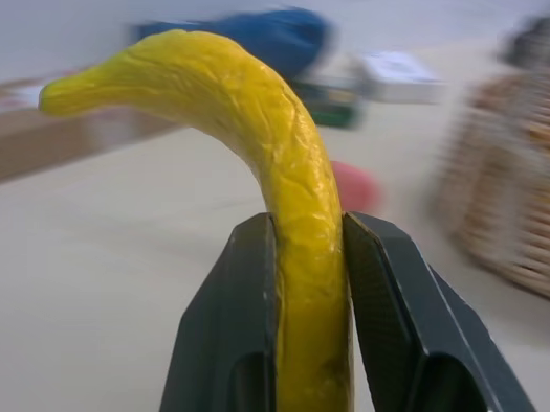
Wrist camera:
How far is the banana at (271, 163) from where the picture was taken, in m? 0.095 meters from the camera.
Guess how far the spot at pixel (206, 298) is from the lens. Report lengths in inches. Roughly 2.6 inches from the viewpoint.
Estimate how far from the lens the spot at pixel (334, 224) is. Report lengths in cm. Around 8.9 centimeters.
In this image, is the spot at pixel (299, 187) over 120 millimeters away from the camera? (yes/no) no
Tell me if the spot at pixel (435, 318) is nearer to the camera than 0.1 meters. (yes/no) yes
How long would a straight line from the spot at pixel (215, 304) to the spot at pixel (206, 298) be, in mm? Estimated: 2 millimeters.
